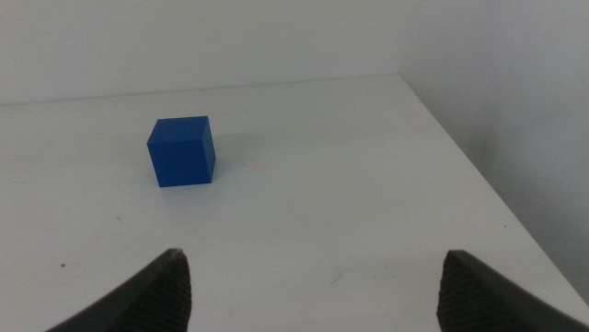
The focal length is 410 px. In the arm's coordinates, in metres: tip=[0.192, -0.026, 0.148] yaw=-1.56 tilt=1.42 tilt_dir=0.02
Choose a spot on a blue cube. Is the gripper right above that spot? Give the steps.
Blue cube: at (181, 149)
Going straight down, the gripper lands: below the picture
Error right in the picture ≈ -0.116 m
Error up in the picture ≈ 0.260 m
Picture right, in the arm's axes = (cos(yaw), sin(yaw)) = (cos(-1.56), sin(-1.56)) = (0.011, -1.000)
Picture up, in the arm's axes = (-sin(yaw), cos(yaw)) = (1.000, 0.011)
Move = error right × picture right + error up × picture up = -0.116 × (0.011, -1.000) + 0.260 × (1.000, 0.011) = (0.259, 0.119) m
New position = tip + move = (0.192, -0.026) + (0.259, 0.119) = (0.451, 0.093) m
Length of the move = √(0.259² + 0.119²) = 0.285 m
Lined up (within 0.02 m)? 0.285 ≥ 0.02, so no
